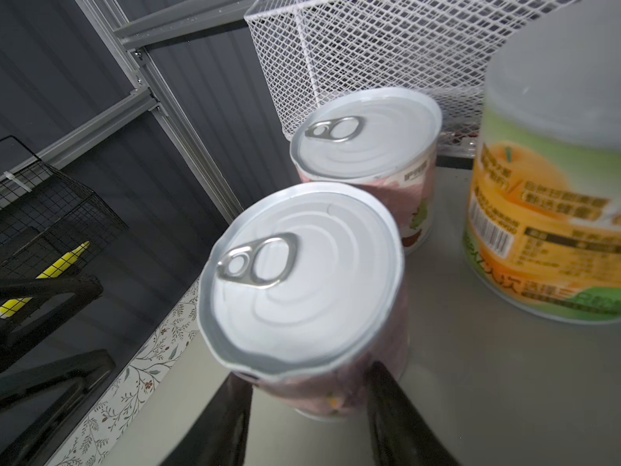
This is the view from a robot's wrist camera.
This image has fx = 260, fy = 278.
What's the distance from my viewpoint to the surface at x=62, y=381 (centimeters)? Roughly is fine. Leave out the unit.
13
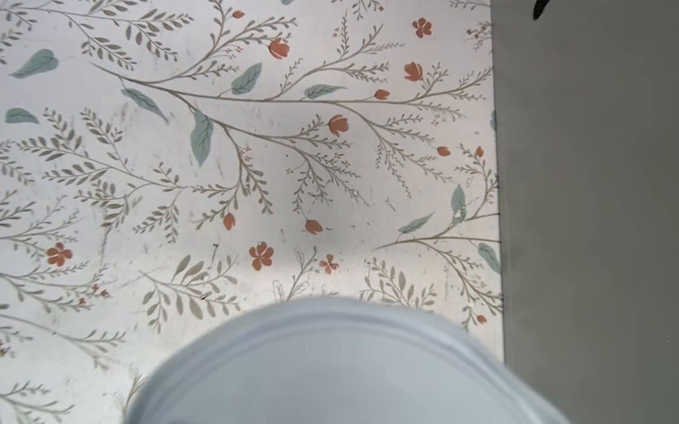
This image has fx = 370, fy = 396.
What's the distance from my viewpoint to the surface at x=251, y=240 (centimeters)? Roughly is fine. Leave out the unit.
25
